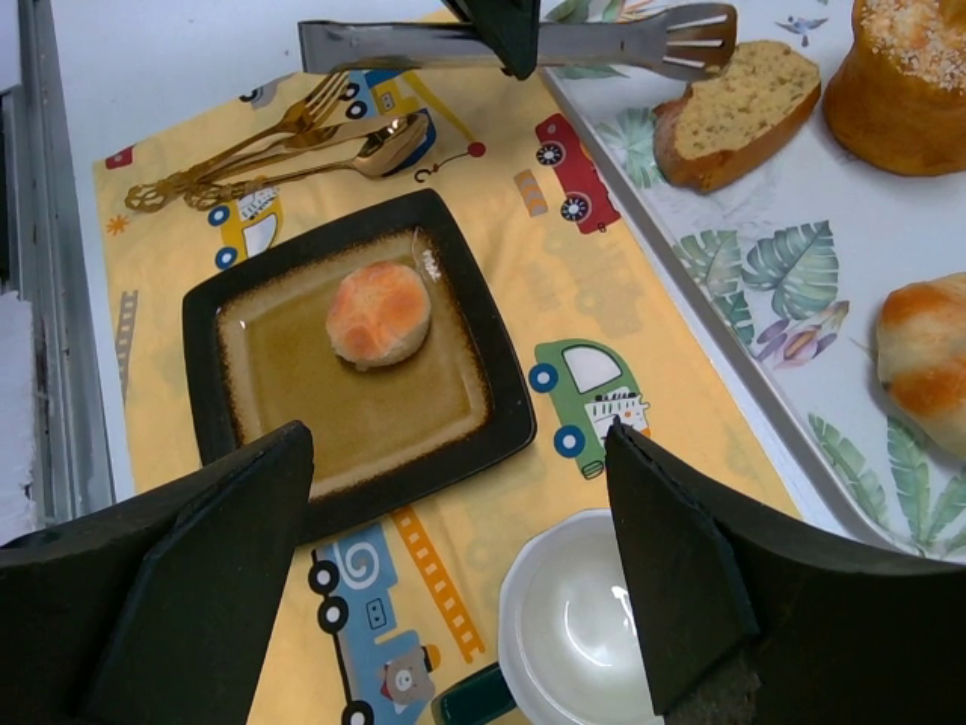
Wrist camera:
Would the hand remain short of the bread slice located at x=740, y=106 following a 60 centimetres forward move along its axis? No
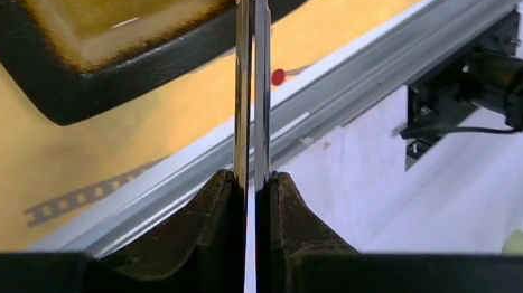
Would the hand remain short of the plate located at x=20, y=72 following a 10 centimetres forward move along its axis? No
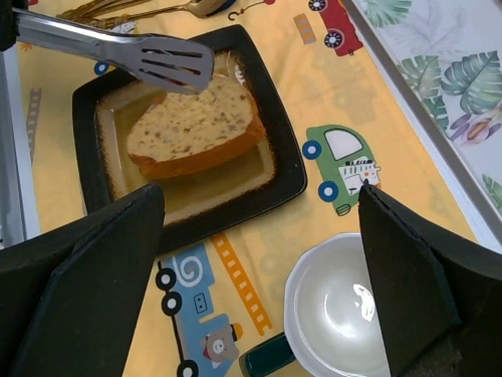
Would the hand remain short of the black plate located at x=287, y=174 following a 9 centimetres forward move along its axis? Yes
